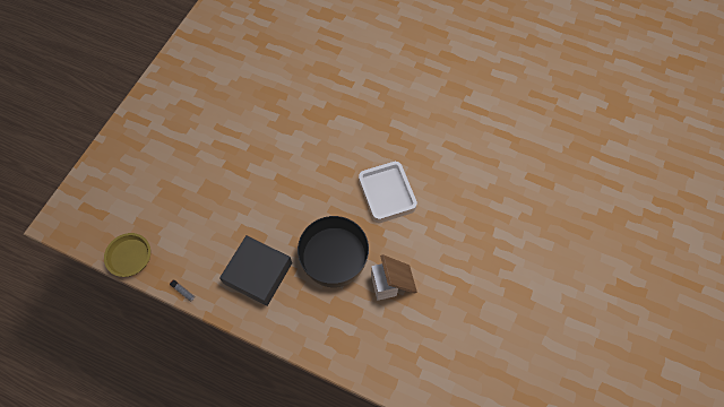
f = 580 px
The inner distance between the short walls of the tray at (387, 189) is 7.9 centimetres.
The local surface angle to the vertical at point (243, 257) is 90°.
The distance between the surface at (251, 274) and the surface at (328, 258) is 12.3 centimetres.
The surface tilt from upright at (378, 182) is 90°.
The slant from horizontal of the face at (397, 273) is 60°.
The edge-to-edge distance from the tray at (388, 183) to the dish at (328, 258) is 3.6 centimetres.
